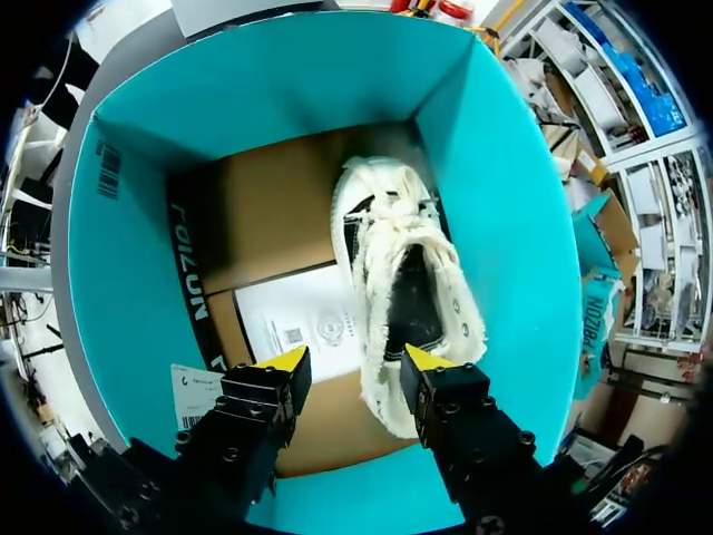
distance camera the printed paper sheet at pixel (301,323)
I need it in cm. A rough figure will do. 22
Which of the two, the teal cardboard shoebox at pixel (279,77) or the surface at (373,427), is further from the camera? surface at (373,427)
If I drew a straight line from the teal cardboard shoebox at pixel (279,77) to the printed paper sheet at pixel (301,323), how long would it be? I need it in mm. 214
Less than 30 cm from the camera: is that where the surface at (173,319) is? Yes
